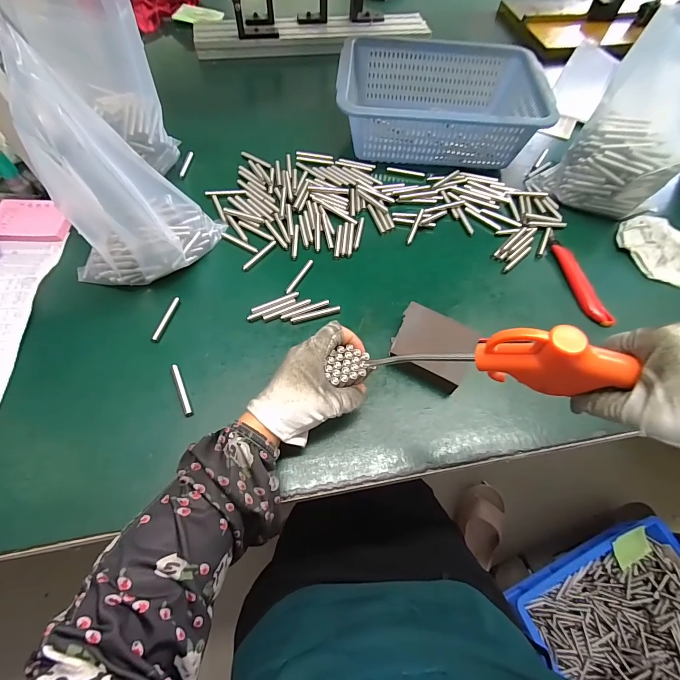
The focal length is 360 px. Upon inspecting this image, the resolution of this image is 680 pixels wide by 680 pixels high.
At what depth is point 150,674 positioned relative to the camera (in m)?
0.210

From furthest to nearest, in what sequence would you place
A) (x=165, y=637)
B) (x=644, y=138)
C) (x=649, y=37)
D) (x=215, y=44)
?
(x=215, y=44)
(x=644, y=138)
(x=649, y=37)
(x=165, y=637)

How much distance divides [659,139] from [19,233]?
845 mm

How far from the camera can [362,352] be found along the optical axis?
33.4 cm

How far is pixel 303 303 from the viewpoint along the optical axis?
41.9 centimetres

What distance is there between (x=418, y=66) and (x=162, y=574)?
790mm

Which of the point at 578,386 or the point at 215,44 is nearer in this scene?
the point at 578,386

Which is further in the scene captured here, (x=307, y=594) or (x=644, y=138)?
(x=644, y=138)

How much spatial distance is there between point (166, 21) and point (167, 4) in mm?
43

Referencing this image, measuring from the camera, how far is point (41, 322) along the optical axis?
1.305 ft

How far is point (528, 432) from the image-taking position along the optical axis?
0.353m

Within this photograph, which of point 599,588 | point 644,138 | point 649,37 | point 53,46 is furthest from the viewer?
point 599,588

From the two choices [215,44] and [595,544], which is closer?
[215,44]

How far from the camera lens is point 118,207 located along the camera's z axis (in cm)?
33.7

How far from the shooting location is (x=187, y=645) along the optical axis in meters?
0.232

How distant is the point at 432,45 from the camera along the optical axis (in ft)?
2.005

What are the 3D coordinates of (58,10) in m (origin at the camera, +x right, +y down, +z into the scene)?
(-0.471, -0.551, 0.598)

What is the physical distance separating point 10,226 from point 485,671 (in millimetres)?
695

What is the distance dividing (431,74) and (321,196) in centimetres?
34.4

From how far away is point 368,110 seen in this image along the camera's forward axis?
51.3cm

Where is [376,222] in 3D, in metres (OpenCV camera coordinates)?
(0.050, -0.163, 0.496)

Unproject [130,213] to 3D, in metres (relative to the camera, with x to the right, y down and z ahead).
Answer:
(-0.204, -0.123, 0.349)

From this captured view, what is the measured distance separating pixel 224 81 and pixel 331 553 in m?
0.966
